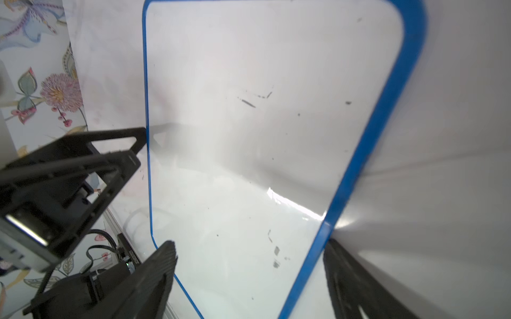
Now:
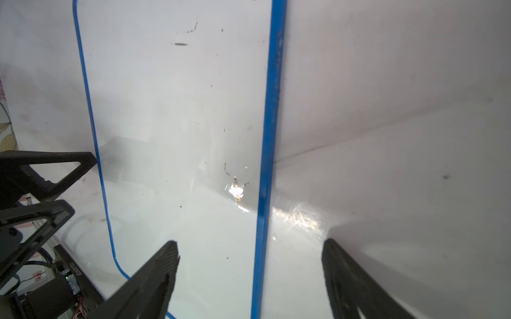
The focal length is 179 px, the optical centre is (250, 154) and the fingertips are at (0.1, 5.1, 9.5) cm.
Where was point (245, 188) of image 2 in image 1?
[312, 191]
